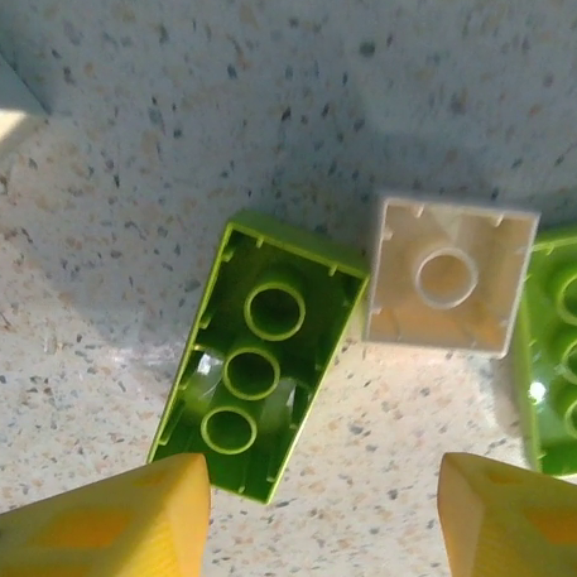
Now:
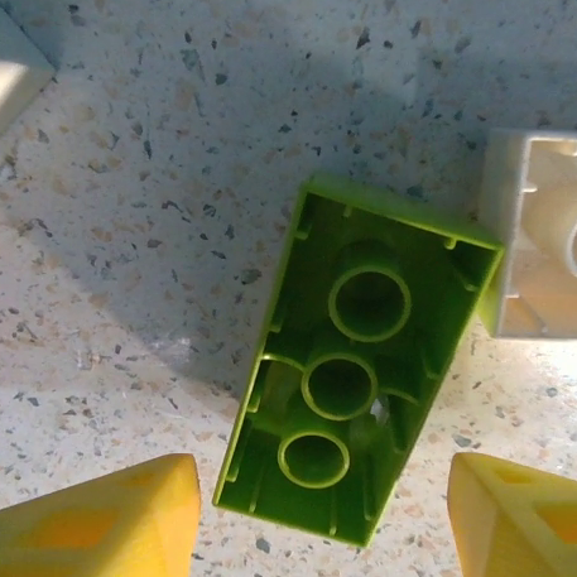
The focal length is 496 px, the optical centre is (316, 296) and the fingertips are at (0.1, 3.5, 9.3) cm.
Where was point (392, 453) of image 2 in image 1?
[289, 429]
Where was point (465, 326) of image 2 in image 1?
[342, 331]
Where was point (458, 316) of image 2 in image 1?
[340, 324]
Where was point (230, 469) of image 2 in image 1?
[162, 434]
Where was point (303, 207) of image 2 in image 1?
[229, 237]
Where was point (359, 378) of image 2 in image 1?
[266, 368]
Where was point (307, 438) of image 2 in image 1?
[224, 413]
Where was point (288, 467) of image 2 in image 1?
[208, 436]
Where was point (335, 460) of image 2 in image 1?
[245, 432]
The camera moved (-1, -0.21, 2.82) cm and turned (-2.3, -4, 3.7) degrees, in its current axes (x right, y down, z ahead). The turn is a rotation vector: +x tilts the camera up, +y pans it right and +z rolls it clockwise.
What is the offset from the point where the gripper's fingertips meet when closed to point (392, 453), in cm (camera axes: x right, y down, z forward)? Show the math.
Same point in image 1: (289, 429)
Lens distortion: small
With the camera's turn undone = (289, 429) rotated by (2.3, 4, -3.7) degrees = (332, 408)
Disparity in x = 332 - 392 = -60 px
Pixels from centre = 332 - 316 = 16 px
Depth = (focal length × move right - pixels from centre × move ahead) / disparity = (496 × (-1) - 16 × 2.82) / (-60) = (-496 - 45.12) / (-60) = -541.12 / (-60) = 9.0 cm
Right of the camera = (x - centre x) × depth / focal length = (392 - 316) × 9.0 / 496 = 1.4 cm
Down from the camera = (y - centre y) × depth / focal length = (453 - 296) × 9.0 / 496 = 2.8 cm
Offset = (right, down, depth) - fingertips = (1.4, 2.8, 9.0) - (0.1, 3.5, 9.3) = (1.3, -0.7, -0.3) cm
Between the fingers? yes
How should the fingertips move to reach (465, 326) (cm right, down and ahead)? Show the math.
Same point in image 1: (342, 331)
Lens distortion: small
With the camera's turn undone = (342, 331) rotated by (2.3, 4, -3.7) degrees = (378, 308)
Disparity in x = 378 - 465 = -87 px
Pixels from centre = 378 - 316 = 62 px
Depth = (focal length × move right - pixels from centre × move ahead) / disparity = (496 × (-1) - 62 × 2.82) / (-87) = (-496 - 174.84) / (-87) = -670.84 / (-87) = 7.7 cm
Right of the camera = (x - centre x) × depth / focal length = (465 - 316) × 7.7 / 496 = 2.3 cm
Down from the camera = (y - centre y) × depth / focal length = (326 - 296) × 7.7 / 496 = 0.5 cm
Offset = (right, down, depth) - fingertips = (2.3, 0.5, 7.7) - (0.1, 3.5, 9.3) = (2.2, -3.0, -1.6) cm
Between the fingers? no
